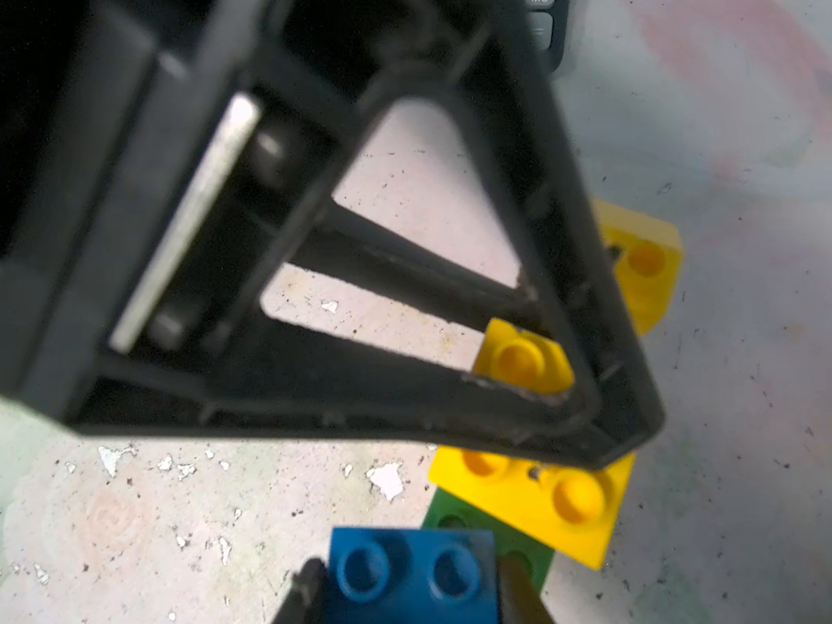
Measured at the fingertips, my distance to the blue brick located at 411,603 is 0.017 metres.
